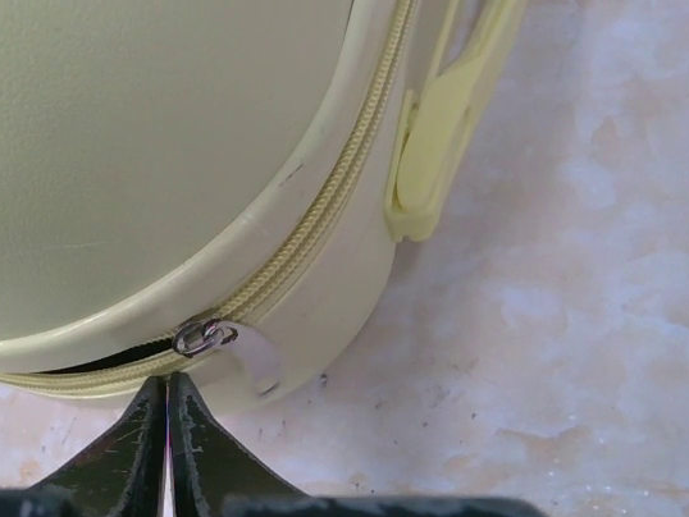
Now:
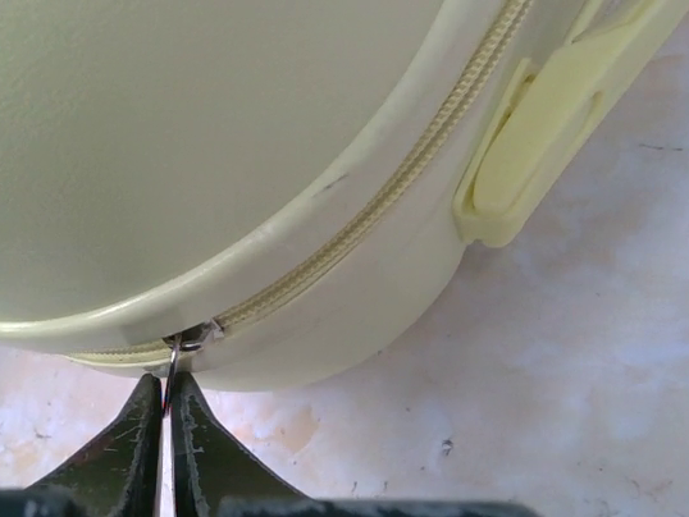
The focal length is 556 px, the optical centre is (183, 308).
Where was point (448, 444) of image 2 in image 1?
[325, 377]
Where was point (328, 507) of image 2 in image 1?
on the gripper
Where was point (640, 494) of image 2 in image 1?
[461, 373]
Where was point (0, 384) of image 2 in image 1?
out of view
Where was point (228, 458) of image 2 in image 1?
on the gripper
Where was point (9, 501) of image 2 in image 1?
on the gripper
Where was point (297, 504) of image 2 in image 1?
on the gripper
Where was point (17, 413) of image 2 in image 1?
out of view
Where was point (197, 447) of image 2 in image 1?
on the gripper
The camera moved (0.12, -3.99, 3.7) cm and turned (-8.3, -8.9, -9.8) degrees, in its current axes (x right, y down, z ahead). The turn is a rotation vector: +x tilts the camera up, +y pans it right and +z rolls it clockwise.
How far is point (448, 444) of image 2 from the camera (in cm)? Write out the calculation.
In image 1: (325, 377)
Lens distortion: small
Without the rotation = (325, 377) rotated by (8.3, 8.9, 9.8) degrees = (411, 329)
Shift in y = 329 - 444 = -115 px
Pixels from centre = 329 - 308 = 21 px
Depth = (focal length * move down - pixels from centre * move ahead) / shift = (556 * (-3.99) - 21 * 3.7) / (-115) = (-2218.44 - 77.7) / (-115) = -2296.14 / (-115) = 20.0 cm
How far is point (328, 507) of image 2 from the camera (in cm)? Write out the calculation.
In image 1: it moves with the camera, so can't triangulate
Depth ~ 3.3 cm
